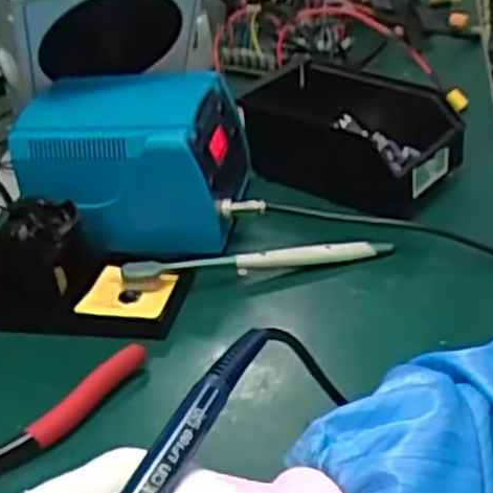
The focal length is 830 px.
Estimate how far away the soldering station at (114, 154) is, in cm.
60.8
